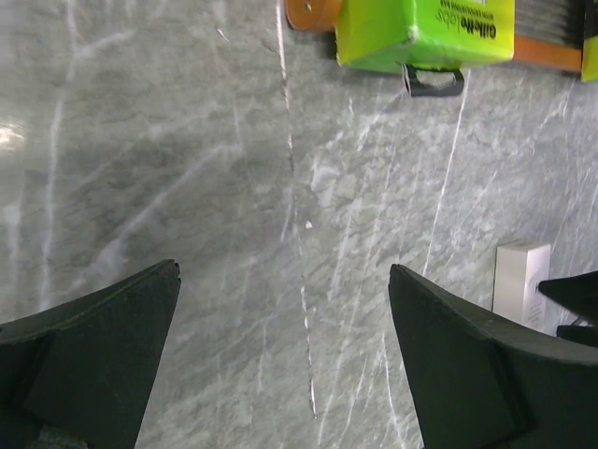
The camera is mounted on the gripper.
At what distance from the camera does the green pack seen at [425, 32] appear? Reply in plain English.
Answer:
Approximately 17.4 centimetres.
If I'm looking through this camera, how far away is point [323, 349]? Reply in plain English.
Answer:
It's about 27.1 centimetres away.
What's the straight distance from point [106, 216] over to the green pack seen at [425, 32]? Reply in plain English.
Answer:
About 17.8 centimetres apart.
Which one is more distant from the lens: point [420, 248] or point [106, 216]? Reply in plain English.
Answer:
Point [420, 248] is further away.
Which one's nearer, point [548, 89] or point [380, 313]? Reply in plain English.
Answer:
Pretty sure it's point [380, 313].
